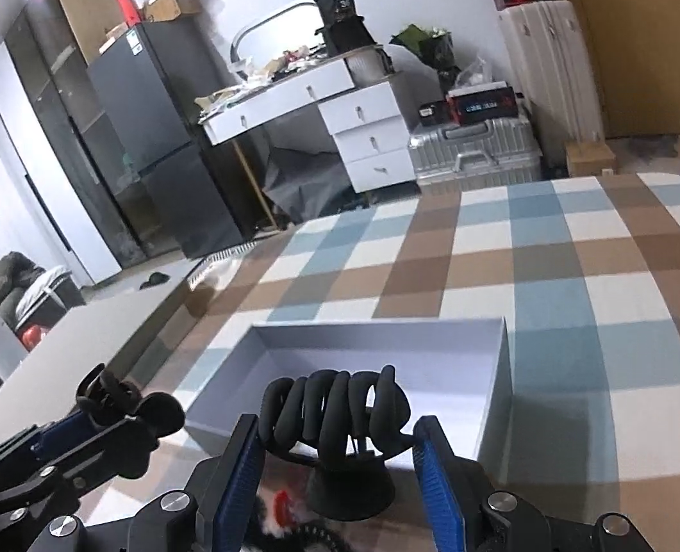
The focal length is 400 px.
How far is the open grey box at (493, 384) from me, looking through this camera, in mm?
Roughly 162 millimetres.
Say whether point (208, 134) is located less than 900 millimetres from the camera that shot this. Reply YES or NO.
NO
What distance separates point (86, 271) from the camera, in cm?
The depth is 288.9 centimetres.
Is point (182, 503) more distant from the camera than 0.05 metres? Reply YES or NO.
YES
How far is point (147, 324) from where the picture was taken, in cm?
The camera is 44.5 centimetres from point (147, 324).
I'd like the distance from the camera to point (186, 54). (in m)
The camera is 1.872 metres from point (186, 54).
